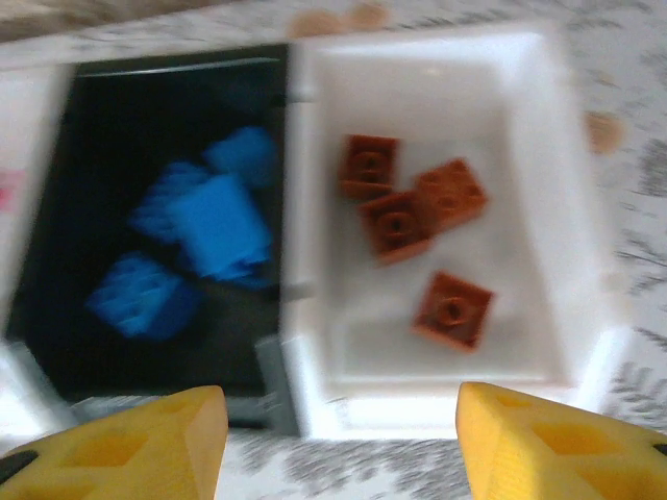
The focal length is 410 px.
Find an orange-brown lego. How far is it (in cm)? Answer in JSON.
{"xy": [452, 313], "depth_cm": 20.1}
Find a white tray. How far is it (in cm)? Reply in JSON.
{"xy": [480, 94], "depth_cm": 21.5}
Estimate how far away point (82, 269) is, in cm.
20.2
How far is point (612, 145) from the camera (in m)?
0.243
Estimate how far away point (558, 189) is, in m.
0.167
